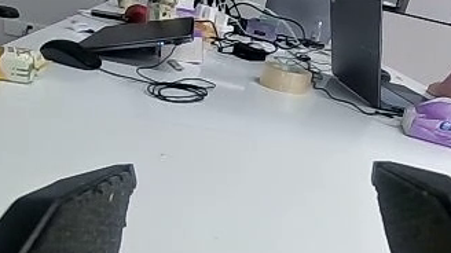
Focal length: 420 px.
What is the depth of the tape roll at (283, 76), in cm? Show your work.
True size ≈ 10.8 cm
Endpoints: (263, 72), (311, 82)
Apparent size = sqrt((311 - 263)^2 + (82 - 72)^2) = 49 px
Distance = focal length * true size / apparent size = 420 * 10.8 / 49 = 92.6 cm
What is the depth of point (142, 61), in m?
0.862
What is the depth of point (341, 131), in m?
0.724
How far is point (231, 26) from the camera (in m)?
1.488
